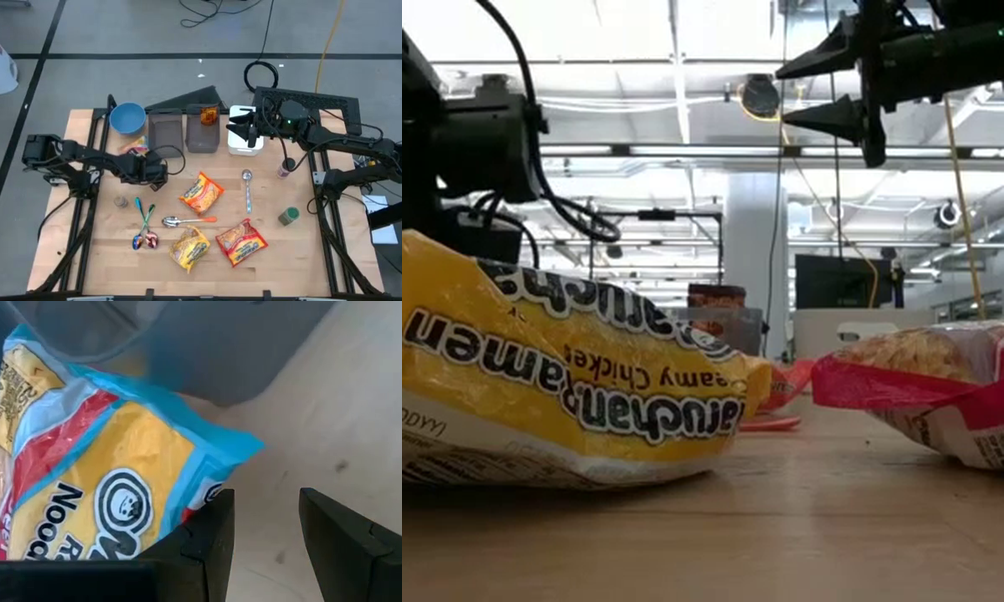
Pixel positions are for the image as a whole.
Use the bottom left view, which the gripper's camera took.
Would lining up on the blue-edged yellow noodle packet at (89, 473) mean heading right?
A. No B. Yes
A
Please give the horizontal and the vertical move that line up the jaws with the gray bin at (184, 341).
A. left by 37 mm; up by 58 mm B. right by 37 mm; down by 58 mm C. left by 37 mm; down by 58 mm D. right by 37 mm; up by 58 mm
A
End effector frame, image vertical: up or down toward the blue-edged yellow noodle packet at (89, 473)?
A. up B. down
A
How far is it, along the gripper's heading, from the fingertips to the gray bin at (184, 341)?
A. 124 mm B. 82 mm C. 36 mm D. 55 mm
D
